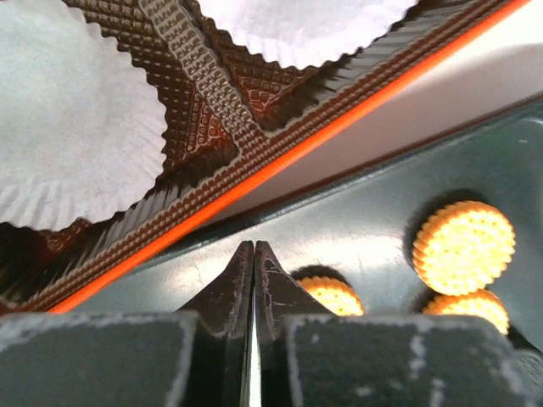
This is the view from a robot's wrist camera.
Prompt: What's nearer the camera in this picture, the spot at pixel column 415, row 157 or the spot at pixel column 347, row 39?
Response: Going with the spot at pixel column 347, row 39.

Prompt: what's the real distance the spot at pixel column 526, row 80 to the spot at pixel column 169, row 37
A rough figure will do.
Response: About 0.15 meters apart.

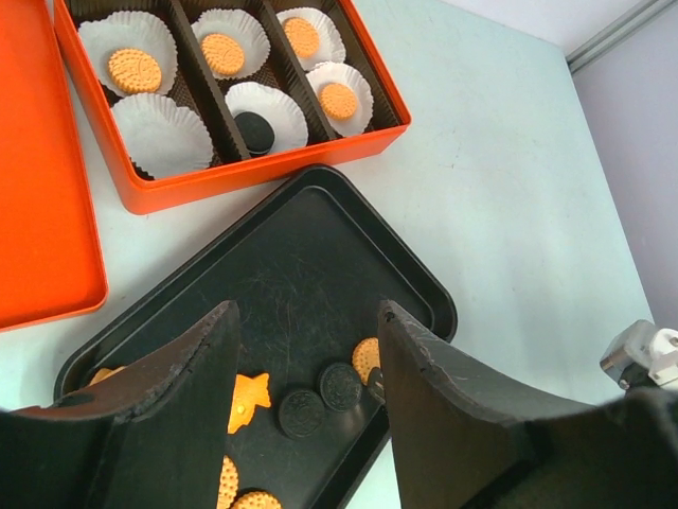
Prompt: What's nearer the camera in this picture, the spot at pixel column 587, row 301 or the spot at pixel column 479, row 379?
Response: Going with the spot at pixel column 479, row 379.

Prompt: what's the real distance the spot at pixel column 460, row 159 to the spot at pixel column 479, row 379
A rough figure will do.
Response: About 0.59 meters apart.

